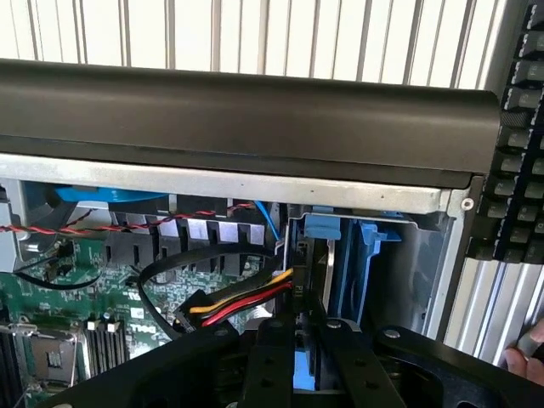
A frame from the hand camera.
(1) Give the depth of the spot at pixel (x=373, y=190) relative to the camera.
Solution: 0.132 meters
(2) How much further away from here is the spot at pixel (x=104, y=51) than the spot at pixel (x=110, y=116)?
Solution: 0.159 meters
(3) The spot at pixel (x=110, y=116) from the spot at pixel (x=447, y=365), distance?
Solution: 0.140 meters
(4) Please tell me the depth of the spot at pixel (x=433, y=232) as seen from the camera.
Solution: 0.163 meters
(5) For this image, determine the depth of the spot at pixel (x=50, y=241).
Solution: 0.176 meters
